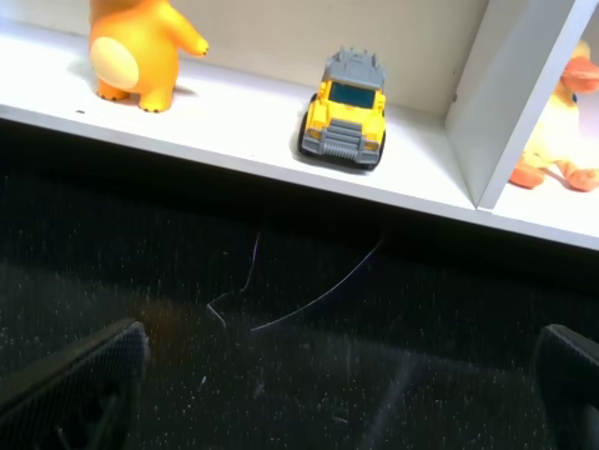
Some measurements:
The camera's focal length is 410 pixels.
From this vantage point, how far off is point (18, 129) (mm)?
It's 456 mm away.
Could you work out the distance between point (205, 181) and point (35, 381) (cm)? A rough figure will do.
37 cm or so.
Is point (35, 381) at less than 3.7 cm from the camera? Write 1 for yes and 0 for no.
0
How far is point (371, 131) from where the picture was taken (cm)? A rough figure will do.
I'd say 27 cm.
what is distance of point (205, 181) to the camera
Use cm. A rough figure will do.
It's roughly 43 cm from the lens.
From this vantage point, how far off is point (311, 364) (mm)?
Looks like 266 mm.
